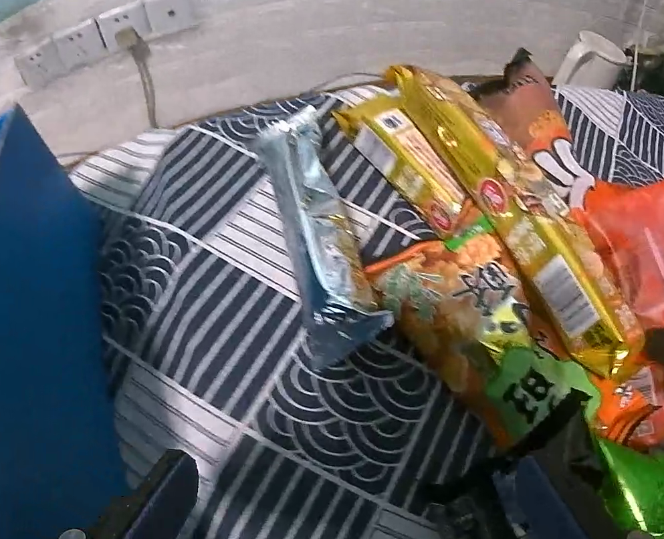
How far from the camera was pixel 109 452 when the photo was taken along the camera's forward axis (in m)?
0.166

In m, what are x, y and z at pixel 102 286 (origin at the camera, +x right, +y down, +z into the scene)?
(-0.142, 0.005, 0.226)

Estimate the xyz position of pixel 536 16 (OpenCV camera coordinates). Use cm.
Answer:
(44.7, -60.8, 72.8)

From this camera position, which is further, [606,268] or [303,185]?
[303,185]

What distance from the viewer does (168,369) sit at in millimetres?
191

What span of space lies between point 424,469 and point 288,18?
2.497ft

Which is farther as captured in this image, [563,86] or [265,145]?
[563,86]

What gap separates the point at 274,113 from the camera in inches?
10.81

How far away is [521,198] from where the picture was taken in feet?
0.606

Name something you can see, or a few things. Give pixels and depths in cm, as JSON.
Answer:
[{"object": "cloth-covered worktop", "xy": [289, 421], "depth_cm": 18.2}, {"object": "orange bag", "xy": [656, 248], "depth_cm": 17.2}, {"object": "green bag", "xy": [490, 354], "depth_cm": 16.8}, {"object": "silver-blue bar", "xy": [319, 240], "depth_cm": 20.3}, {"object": "blue-edged cardboard box", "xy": [21, 287], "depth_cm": 13.3}]

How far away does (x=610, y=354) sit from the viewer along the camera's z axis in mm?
148

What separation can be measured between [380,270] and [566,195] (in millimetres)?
115

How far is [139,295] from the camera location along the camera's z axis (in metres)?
0.215

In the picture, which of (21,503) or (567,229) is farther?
(567,229)

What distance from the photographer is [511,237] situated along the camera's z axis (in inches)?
7.62

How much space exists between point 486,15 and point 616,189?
29.58 inches

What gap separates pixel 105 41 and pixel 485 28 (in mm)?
761

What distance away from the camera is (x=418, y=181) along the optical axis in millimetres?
235
